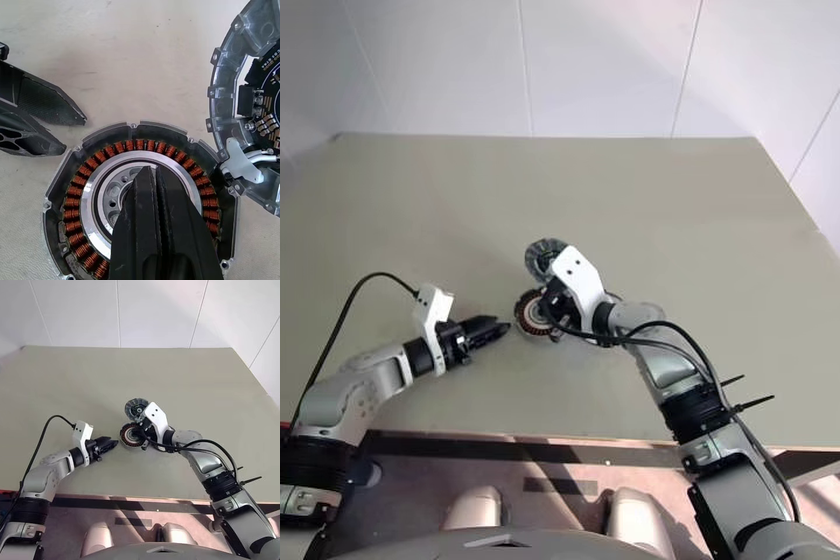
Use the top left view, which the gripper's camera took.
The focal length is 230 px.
Input: Has the circuit board at (276, 116) got more than 5 centimeters of space between it and the camera? True or false?
Output: true
Input: Has the motor housing at (114, 191) got more than 30 centimeters of space between it and the camera? True or false?
Output: false
Input: Has point (134, 241) got more than 10 centimeters of space between it and the camera? True or false?
Output: false
Input: Has point (156, 88) got more than 40 centimeters of space between it and the camera? True or false?
Output: false
Input: Has point (106, 180) got more than 30 centimeters of space between it and the camera? True or false?
Output: false
Input: Has point (10, 244) got more than 7 centimeters of space between it and the camera? True or false?
Output: true
Input: the depth at point (114, 18)?
Output: 26.0 centimeters
Input: need distance the circuit board at (276, 116) to point (74, 171)
Output: 9.9 centimeters
